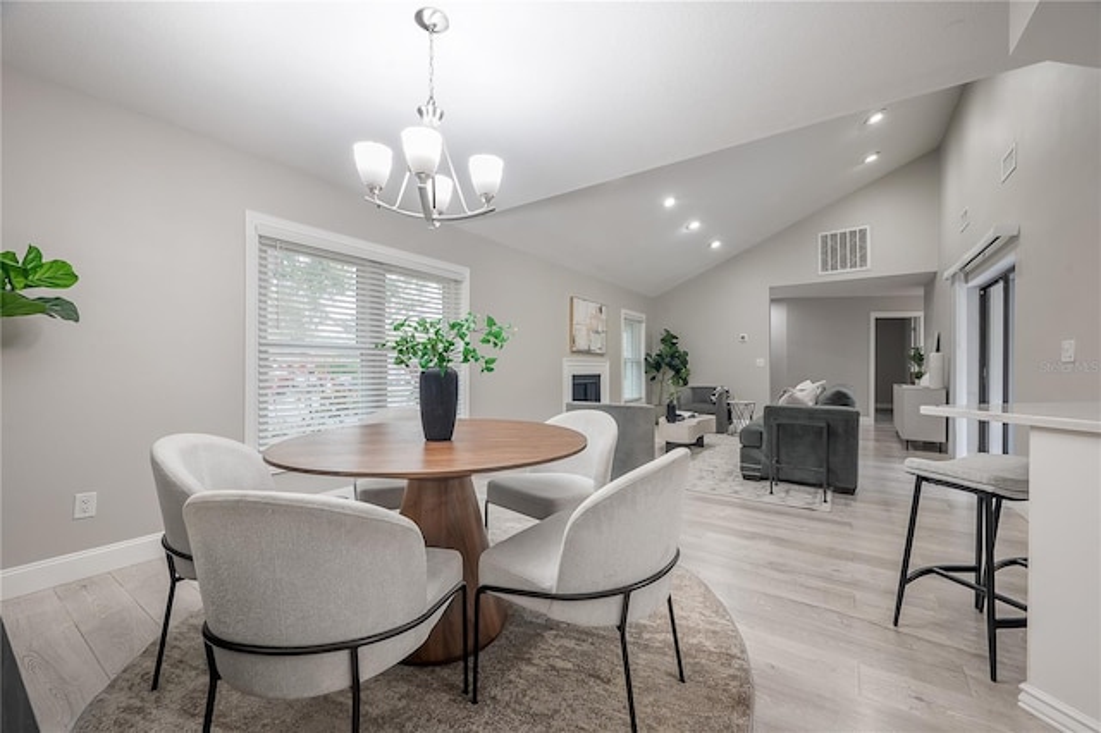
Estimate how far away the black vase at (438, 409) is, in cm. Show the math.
Endpoints: (437, 368), (437, 442)
Physical span ≈ 28.8 cm
Apparent span = 442 − 368 = 74 px
Focal length ≈ 450 px
Depth = focal length × physical span / apparent span = 450 × 28.8 / 74 = 175.1 cm
